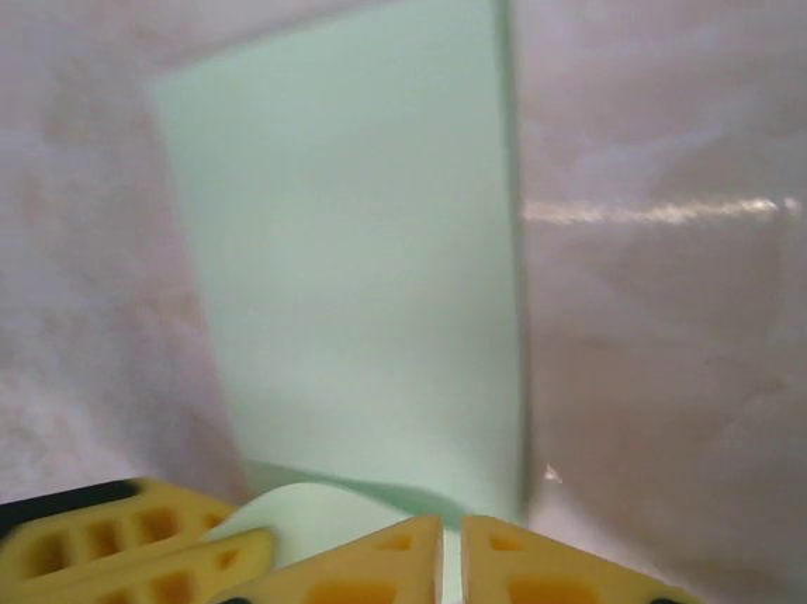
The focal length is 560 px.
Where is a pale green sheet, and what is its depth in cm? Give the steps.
Position in the image: (342, 149)
Edge pixels: (329, 22), (350, 488)
Span in the image = sqrt((350 - 329)^2 + (488 - 22)^2) = 466 px
Real span: about 10.2 cm
Distance from the camera = focal length * real span / span in the image = 560 * 10.2 / 466 = 12.3 cm
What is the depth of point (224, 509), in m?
0.152
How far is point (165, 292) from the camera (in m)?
0.166
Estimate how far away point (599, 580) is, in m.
0.067
